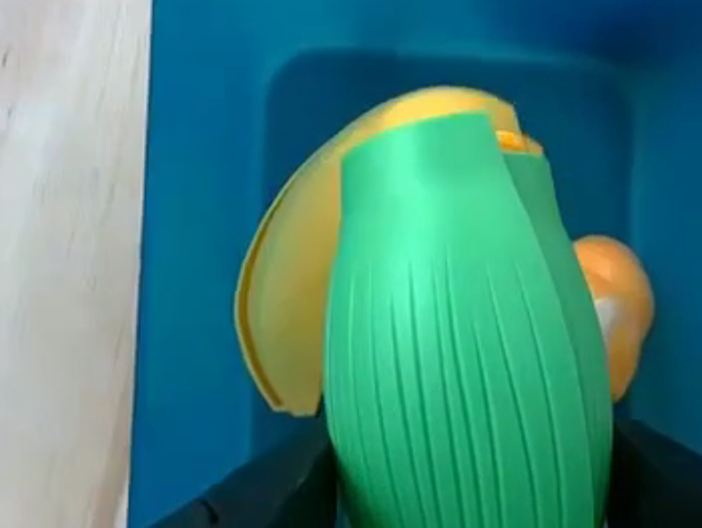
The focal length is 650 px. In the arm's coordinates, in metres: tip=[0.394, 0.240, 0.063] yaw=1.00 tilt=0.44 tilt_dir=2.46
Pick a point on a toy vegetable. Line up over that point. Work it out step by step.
Toy vegetable: at (468, 402)
Spot straight below the gripper: (481, 450)
Offset right in the image ≈ -0.005 m
Offset up in the image ≈ 0.008 m
Image right, in the arm's axes = (cos(yaw), sin(yaw)) = (cos(1.00), sin(1.00)) = (0.540, 0.841)
Image up, in the arm's axes = (-sin(yaw), cos(yaw)) = (-0.841, 0.540)
Move = offset right * image right + offset up * image up = -0.005 * (0.540, 0.841) + 0.008 * (-0.841, 0.540) = (-0.009, 0.000) m
Target = tip + move = (0.394, 0.240) + (-0.009, 0.000) = (0.385, 0.240) m
Distance to move = sqrt((-0.009)^2 + 0.000^2) = 0.009 m
Lined up to begin with (within 0.02 m)? 0.009 < 0.02, so yes
